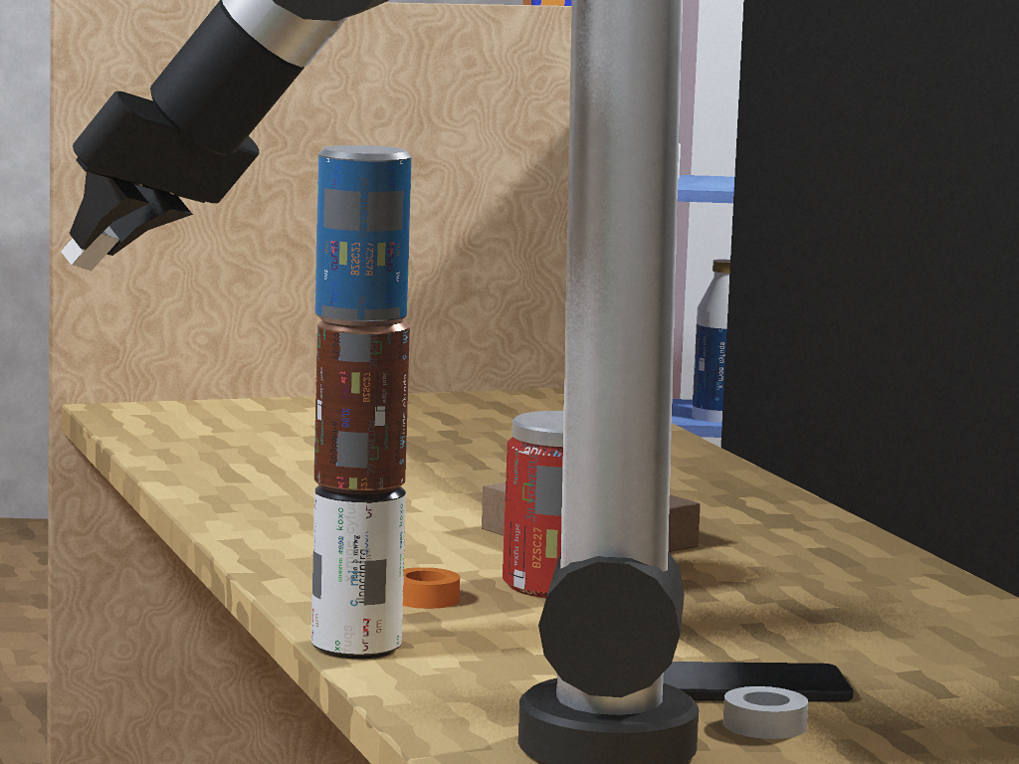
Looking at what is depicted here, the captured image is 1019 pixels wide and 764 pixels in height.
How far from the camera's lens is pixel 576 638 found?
1711mm

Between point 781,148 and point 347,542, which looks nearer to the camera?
point 347,542

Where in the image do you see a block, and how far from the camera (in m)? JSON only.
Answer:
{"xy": [92, 252], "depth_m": 1.738}

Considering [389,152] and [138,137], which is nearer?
[138,137]

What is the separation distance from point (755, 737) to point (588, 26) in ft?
1.617

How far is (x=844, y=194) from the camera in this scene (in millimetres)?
2813

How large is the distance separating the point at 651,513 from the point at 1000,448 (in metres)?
0.893

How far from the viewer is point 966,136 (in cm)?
257.1

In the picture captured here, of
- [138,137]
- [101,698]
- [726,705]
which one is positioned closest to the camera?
[138,137]

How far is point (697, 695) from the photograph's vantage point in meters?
1.885

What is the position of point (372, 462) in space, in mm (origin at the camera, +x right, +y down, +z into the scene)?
(-97, 57, 1927)

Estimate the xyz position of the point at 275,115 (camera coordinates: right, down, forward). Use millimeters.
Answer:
(-247, -280, 2849)

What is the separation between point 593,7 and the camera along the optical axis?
1658 millimetres

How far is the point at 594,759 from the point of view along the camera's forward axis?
1.714m

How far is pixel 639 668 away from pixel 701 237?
2305 mm

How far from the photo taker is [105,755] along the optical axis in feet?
9.571

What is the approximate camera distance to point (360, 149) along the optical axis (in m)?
1.913

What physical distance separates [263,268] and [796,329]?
0.578 metres
